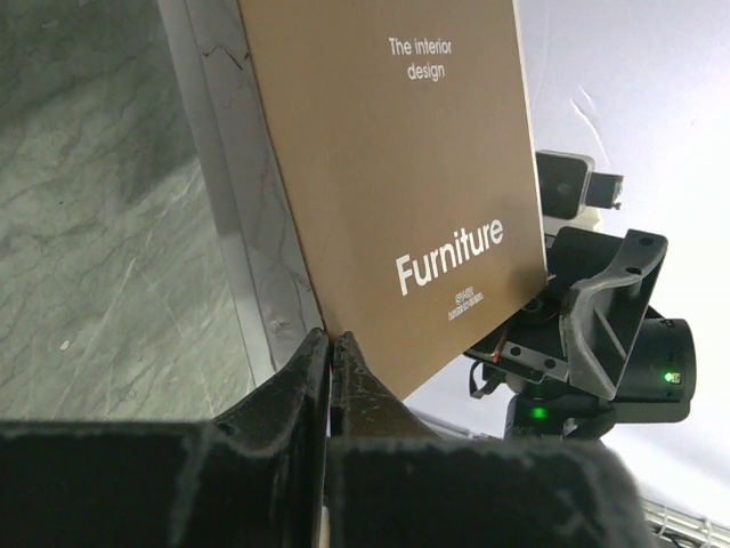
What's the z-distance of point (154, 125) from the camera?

I'd say 20.9 centimetres.

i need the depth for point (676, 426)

Roughly 65.1 centimetres.

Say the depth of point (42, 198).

16.8 centimetres or so.

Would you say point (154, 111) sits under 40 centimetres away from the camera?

Yes

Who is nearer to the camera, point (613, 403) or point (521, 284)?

Pretty sure it's point (521, 284).

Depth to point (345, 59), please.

14.6 centimetres or so.

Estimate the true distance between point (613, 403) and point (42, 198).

Just about 35.9 centimetres.

